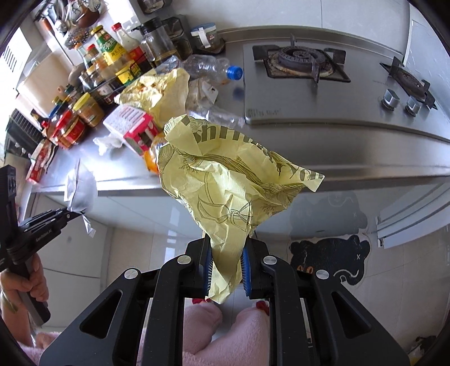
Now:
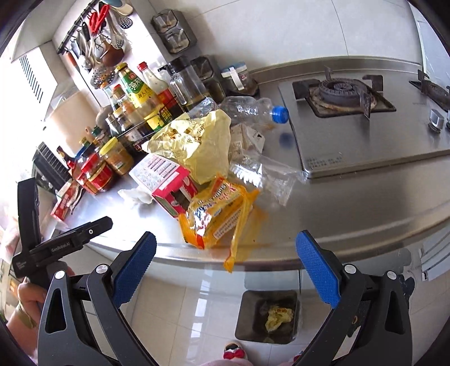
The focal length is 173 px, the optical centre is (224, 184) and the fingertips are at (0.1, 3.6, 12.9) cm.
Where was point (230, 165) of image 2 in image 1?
[186, 112]
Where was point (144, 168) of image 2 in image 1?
[116, 117]
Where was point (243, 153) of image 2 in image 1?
[198, 103]
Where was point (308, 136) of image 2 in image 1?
[256, 92]
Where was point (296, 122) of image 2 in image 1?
[249, 80]
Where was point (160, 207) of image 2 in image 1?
[129, 148]
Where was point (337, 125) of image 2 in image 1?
[285, 85]
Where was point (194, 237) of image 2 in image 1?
[156, 168]
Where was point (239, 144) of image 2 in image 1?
[195, 95]
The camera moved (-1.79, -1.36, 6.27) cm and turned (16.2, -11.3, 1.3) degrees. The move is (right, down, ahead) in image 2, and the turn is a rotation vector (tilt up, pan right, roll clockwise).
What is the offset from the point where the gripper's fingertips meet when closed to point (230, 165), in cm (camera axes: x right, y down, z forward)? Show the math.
Match in image 1: (186, 112)
Lens distortion: small
With the camera's turn undone = (186, 112) rotated by (-16.2, 11.3, -1.3) degrees = (221, 166)
Parallax in x = 221 - 230 = -9 px, too small to triangulate
Estimated depth ~ 25.0 cm
Right of the camera = (x - centre x) * depth / focal length = (230 - 224) * 25.0 / 173 = 0.9 cm
Down from the camera = (y - centre y) * depth / focal length = (165 - 184) * 25.0 / 173 = -2.7 cm
Offset = (right, down, depth) - fingertips = (0.9, -2.7, 25.0) - (0.1, 3.6, 12.9) = (0.8, -6.3, 12.1) cm
Is that point where the fingertips would close? no
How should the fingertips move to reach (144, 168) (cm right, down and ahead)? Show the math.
Match in image 1: (116, 117)
Lens distortion: too large to triangulate
Estimated depth ~ 25.9 cm
Right of the camera ~ -12.9 cm
Down from the camera ~ -2.6 cm
Offset = (right, down, depth) - fingertips = (-12.9, -2.6, 25.9) - (0.1, 3.6, 12.9) = (-13.0, -6.2, 13.0) cm
Is that point where the fingertips would close? no
